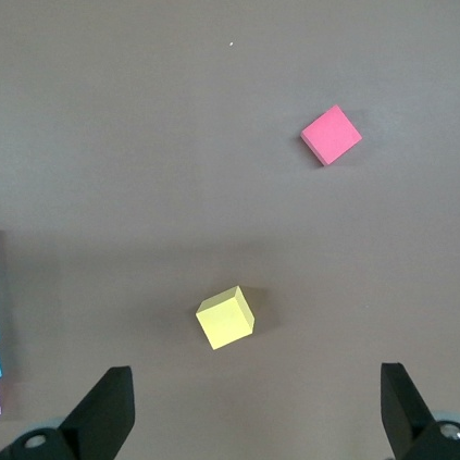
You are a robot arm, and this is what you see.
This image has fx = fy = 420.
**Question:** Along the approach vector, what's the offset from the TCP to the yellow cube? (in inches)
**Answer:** 16.7 inches

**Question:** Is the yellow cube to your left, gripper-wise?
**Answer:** yes

